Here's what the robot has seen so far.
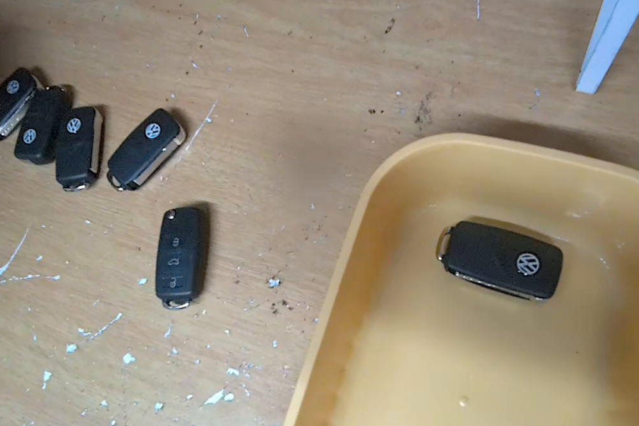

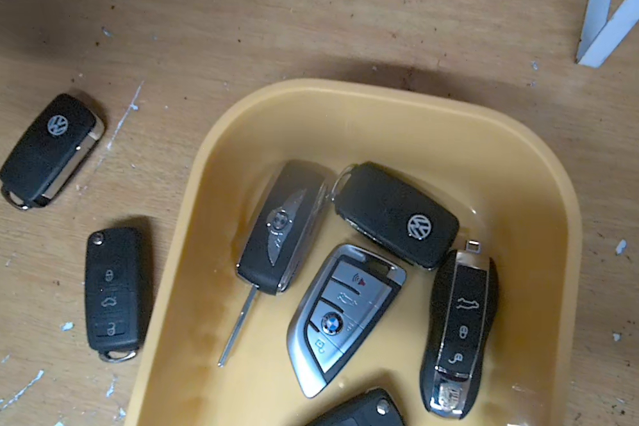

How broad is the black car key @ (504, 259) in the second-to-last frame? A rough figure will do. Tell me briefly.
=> I'd say 0.04 meters.
